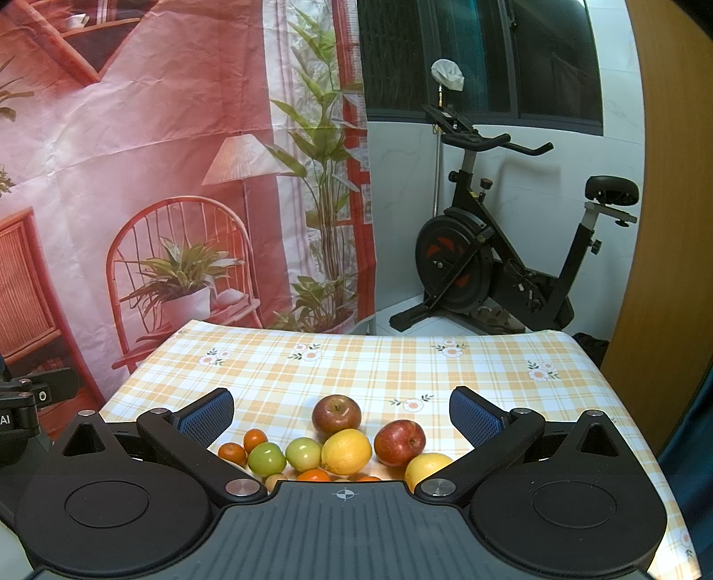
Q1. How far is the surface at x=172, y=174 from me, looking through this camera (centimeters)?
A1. 66.8

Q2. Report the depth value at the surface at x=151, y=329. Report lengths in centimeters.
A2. 75.3

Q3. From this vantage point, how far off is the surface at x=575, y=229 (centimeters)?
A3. 113.5

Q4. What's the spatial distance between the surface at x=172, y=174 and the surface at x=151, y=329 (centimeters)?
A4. 39.0

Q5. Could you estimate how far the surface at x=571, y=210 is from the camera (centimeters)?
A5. 112.5

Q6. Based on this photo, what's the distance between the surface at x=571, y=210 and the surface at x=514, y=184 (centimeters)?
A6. 31.9

